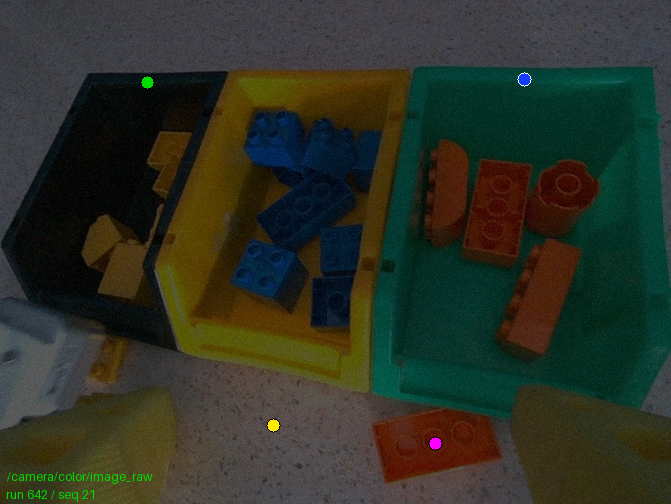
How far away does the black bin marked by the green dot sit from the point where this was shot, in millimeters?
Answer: 286
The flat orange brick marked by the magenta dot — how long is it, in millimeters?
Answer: 64
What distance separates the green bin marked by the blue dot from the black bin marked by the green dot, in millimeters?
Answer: 245
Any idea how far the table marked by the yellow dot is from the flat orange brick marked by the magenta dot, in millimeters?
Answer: 100
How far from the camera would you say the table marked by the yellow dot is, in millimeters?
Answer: 258
